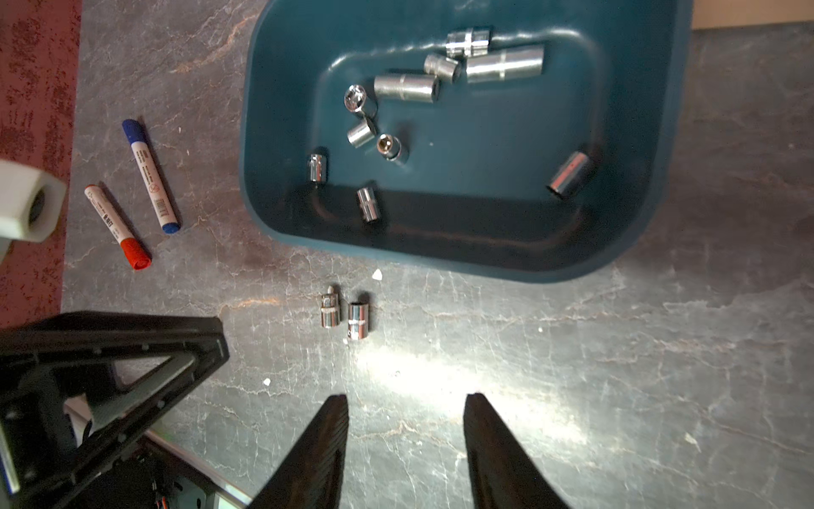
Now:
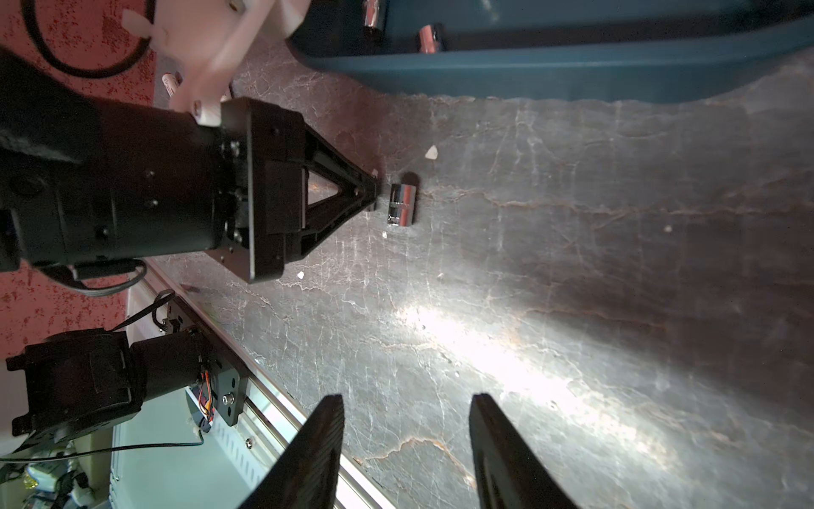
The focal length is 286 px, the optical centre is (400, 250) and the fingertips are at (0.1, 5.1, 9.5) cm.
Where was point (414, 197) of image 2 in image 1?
[367, 312]
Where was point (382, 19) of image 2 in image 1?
[324, 174]
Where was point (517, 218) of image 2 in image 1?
[448, 325]
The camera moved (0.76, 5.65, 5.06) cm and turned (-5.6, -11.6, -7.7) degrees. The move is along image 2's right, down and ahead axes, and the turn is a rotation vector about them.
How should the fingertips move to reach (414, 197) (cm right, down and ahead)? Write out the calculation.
In image 1: (367, 312)
Lens distortion: small, but non-square pixels can throw off triangulation
Depth by eye ~ 19.5 cm
Right of the camera ~ 0.9 cm
Down from the camera ~ -3.3 cm
Offset = (right, down, depth) - fingertips = (0.9, -3.3, 19.5) - (0.1, 5.1, 9.5) = (0.8, -8.4, 10.0) cm
Between the fingers? no
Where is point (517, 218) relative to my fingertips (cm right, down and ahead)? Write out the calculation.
In image 1: (448, 325)
Lens distortion: small, but non-square pixels can throw off triangulation
Depth by eye ~ 16.0 cm
Right of the camera = (x - centre x) * depth / focal length = (517 - 400) * 16.0 / 286 = 6.5 cm
Down from the camera = (y - centre y) * depth / focal length = (218 - 250) * 16.0 / 286 = -1.8 cm
Offset = (right, down, depth) - fingertips = (6.5, -1.8, 16.0) - (0.1, 5.1, 9.5) = (6.4, -6.9, 6.5) cm
Between the fingers? no
